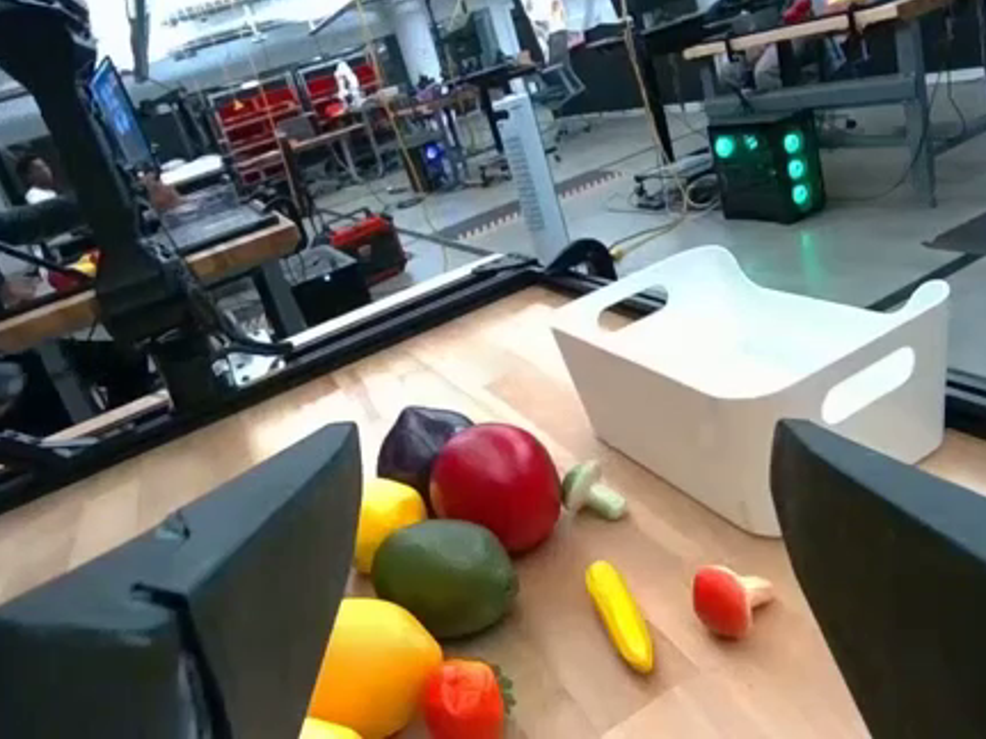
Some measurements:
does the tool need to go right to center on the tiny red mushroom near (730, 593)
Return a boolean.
True
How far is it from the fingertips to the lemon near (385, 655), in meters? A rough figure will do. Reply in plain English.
The lemon near (385, 655) sits 0.22m from the gripper's fingertips.
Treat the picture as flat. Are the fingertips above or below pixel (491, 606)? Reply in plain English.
In the picture, the fingertips are above pixel (491, 606).
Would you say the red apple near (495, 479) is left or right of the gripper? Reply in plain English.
Aligning the TCP with the red apple near (495, 479) requires a shift to the left.
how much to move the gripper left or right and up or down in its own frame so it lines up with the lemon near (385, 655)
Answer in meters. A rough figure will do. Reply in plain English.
The alignment correction needed for the lemon near (385, 655) in the tool frame is 0.05m left and 0.17m down.
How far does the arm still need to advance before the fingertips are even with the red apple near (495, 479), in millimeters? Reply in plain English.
Measured along the approach axis, the fingertips are short of the red apple near (495, 479) by 229mm.
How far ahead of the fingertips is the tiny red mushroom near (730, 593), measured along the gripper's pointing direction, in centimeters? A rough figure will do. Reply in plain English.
The fingertips would come level with the tiny red mushroom near (730, 593) after a forward move of 15cm.
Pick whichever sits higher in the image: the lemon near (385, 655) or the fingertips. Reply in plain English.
The fingertips are higher in the image.
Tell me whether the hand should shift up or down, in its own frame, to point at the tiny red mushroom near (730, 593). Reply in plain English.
To aim directly at the tiny red mushroom near (730, 593), the end effector must shift, in its own frame, down.
